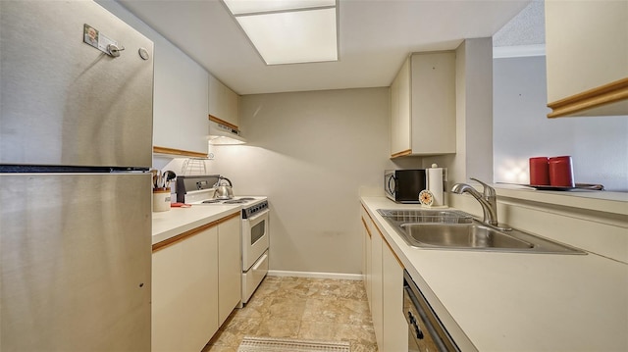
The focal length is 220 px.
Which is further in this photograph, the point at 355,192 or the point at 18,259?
the point at 355,192

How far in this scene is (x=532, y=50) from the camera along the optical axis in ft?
6.85

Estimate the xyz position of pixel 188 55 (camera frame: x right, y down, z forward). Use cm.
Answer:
(-101, -97, 178)

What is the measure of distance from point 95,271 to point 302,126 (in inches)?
87.6

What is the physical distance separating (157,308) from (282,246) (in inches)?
66.1

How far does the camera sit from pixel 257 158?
2.70 meters

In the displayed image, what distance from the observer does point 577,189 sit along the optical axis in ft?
3.40

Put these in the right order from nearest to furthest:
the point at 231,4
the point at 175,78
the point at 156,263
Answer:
the point at 156,263, the point at 231,4, the point at 175,78

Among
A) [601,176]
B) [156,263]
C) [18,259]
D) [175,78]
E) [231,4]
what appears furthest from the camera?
[601,176]

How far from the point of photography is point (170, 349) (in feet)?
3.65

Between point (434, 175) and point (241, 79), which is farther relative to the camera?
point (241, 79)

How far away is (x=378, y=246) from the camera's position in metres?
1.42

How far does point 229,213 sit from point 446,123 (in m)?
1.88

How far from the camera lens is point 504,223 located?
125 cm

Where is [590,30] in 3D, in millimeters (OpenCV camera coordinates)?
(727, -382, 581)

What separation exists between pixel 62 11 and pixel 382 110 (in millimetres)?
2446

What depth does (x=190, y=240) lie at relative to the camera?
1.27 metres

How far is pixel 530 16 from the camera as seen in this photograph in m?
1.59

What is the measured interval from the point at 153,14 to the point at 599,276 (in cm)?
228

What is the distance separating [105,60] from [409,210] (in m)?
1.80

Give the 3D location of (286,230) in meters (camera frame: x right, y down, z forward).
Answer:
(-0.34, 0.66, 2.65)

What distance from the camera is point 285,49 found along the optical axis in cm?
173
